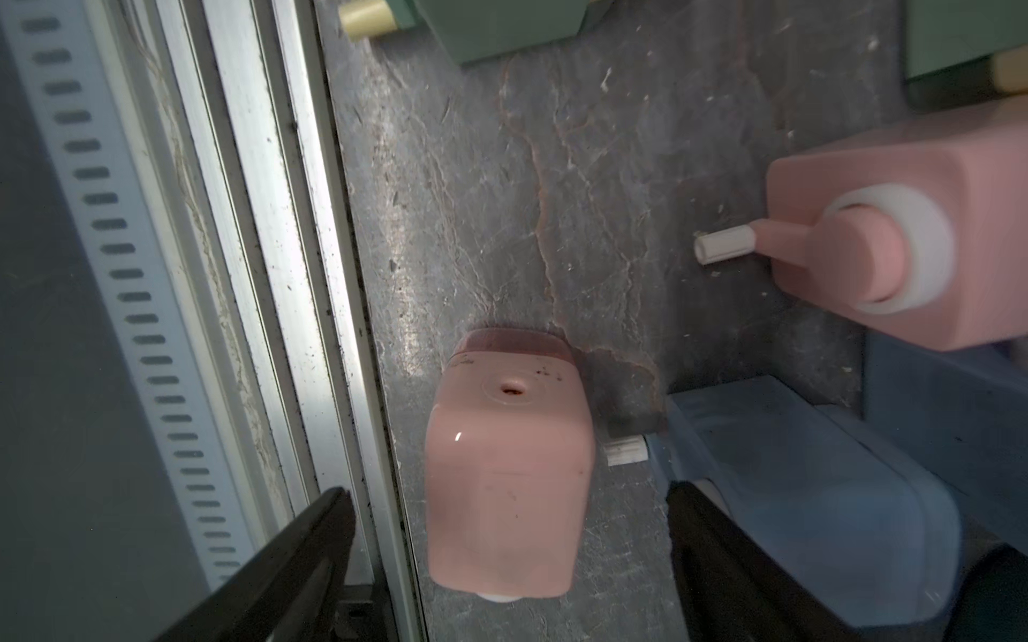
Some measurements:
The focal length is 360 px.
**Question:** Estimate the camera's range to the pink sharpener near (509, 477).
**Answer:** 10.6 cm

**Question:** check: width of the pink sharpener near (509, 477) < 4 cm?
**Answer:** no

